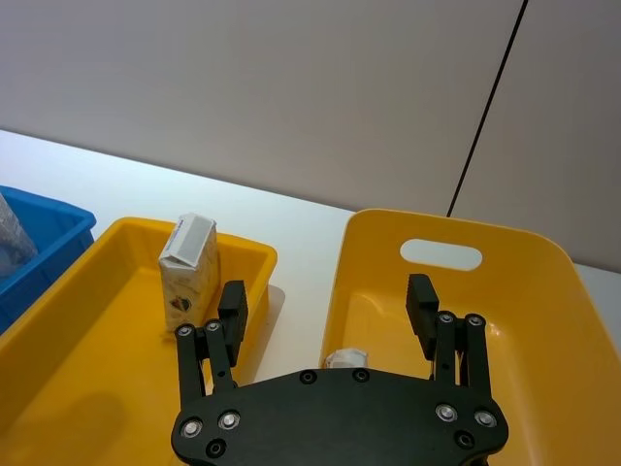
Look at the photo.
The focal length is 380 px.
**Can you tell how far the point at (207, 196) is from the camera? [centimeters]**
55.9

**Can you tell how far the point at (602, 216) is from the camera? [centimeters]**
47.5

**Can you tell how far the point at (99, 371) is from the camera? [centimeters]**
34.6

